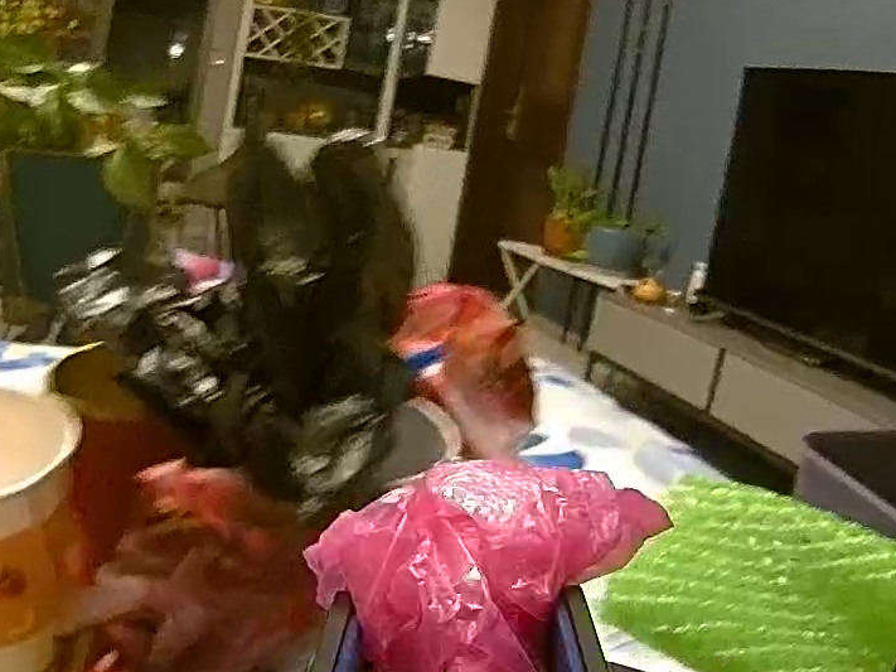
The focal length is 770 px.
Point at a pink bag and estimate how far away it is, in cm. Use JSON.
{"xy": [456, 565], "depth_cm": 11.1}
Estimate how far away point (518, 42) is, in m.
4.094
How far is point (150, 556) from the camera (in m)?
0.208
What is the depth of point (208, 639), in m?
0.201
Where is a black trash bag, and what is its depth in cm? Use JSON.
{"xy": [275, 371], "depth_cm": 20.9}
